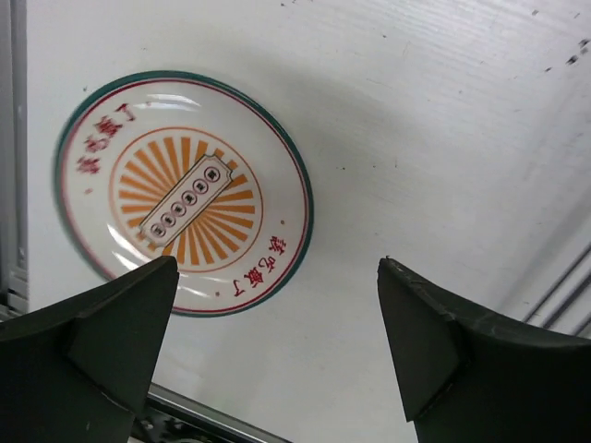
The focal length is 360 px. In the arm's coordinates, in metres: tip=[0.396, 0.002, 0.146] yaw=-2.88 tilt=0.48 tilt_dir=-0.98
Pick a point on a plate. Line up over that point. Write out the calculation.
Plate: at (175, 166)
Going straight down, the gripper lands at: (313, 171)
Offset right in the picture ~ -0.111 m
Offset up in the picture ~ -0.001 m
Picture right, in the arm's axes = (cos(yaw), sin(yaw)) = (cos(-2.88), sin(-2.88)) = (-0.966, -0.259)
Picture up, in the arm's axes = (-sin(yaw), cos(yaw)) = (0.259, -0.966)
Move = offset right * picture right + offset up * picture up = -0.111 * (-0.966, -0.259) + (-0.001) * (0.259, -0.966) = (0.107, 0.030) m
New position = tip + move = (0.396, 0.002) + (0.107, 0.030) = (0.503, 0.032) m
Length of the move = sqrt(0.107**2 + 0.030**2) = 0.111 m
Lined up before moving (within 0.02 m)? 0.111 >= 0.02, so no
